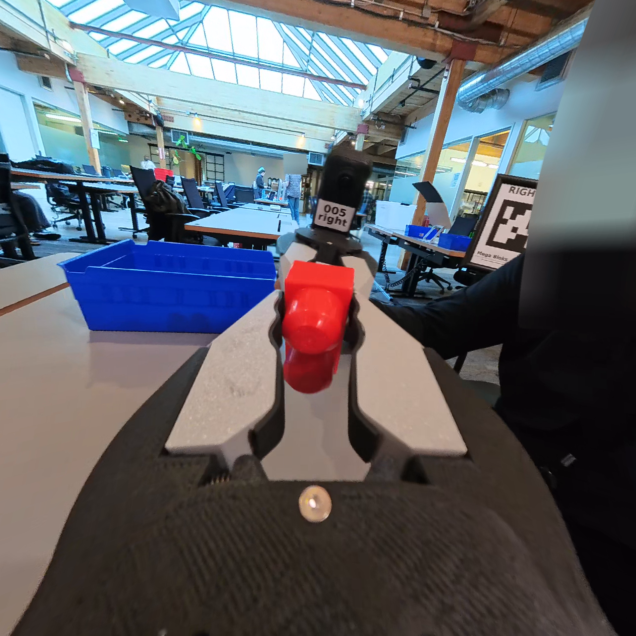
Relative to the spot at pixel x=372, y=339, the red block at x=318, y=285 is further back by 0.9 in.
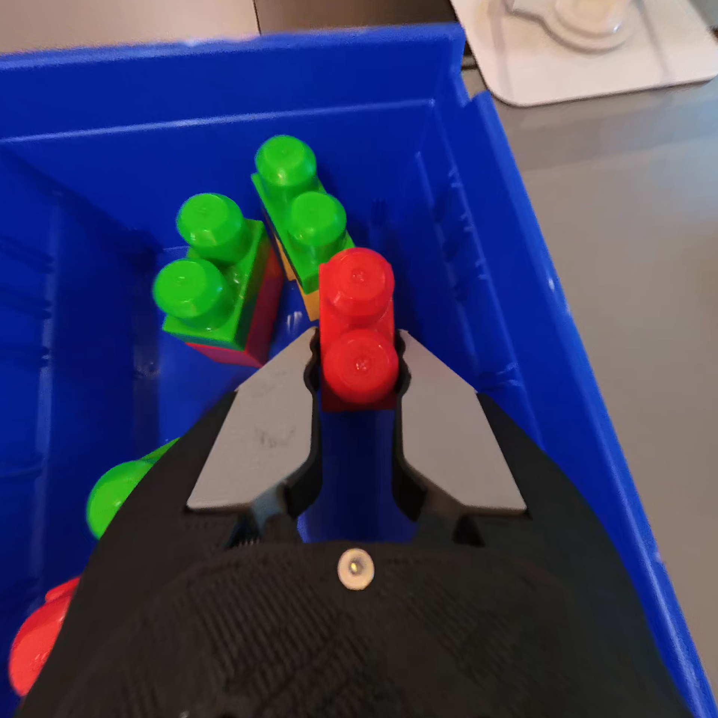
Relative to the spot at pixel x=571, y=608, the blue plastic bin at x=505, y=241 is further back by 2.7 in.
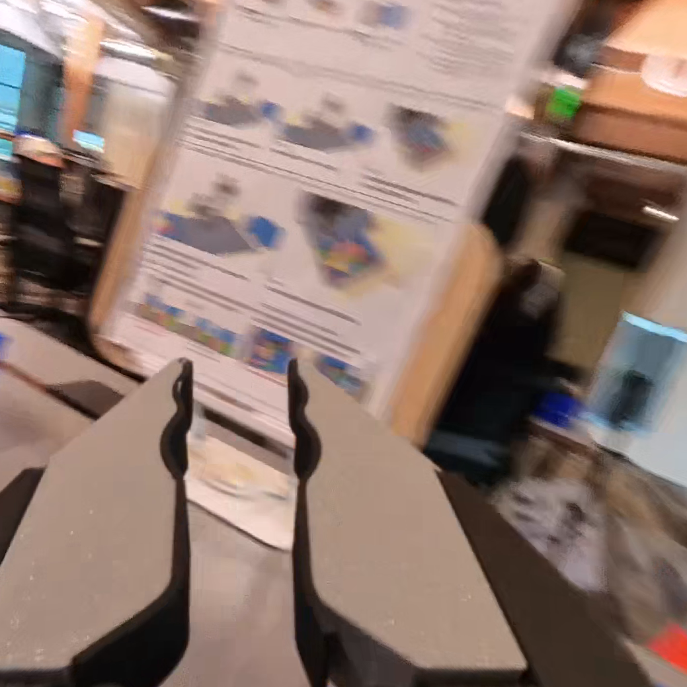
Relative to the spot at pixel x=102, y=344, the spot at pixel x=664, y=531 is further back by 146.9 in.
